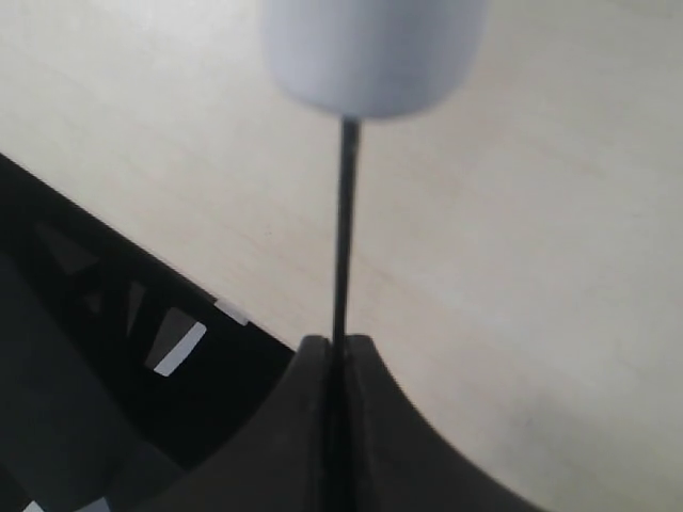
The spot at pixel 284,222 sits eighteen centimetres from the camera.
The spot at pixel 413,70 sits fifteen centimetres from the camera.
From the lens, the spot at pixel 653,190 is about fourteen centimetres away.
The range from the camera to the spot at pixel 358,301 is seventeen centimetres.
